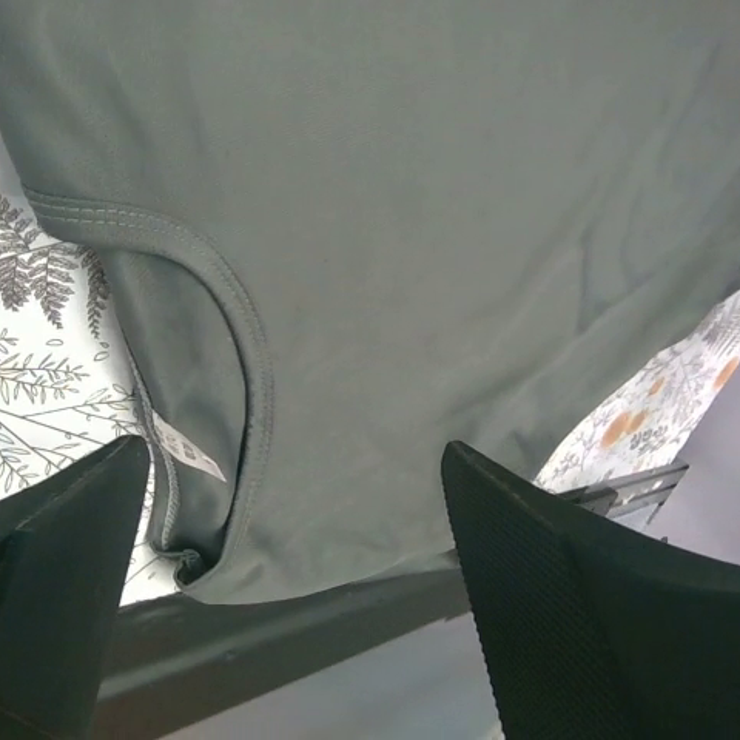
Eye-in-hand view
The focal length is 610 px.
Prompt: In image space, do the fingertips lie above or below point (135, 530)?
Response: Above.

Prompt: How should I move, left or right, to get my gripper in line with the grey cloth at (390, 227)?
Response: Right.

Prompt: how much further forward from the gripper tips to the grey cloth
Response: 12.5 cm.

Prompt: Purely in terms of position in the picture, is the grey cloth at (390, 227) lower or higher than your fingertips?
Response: Higher.

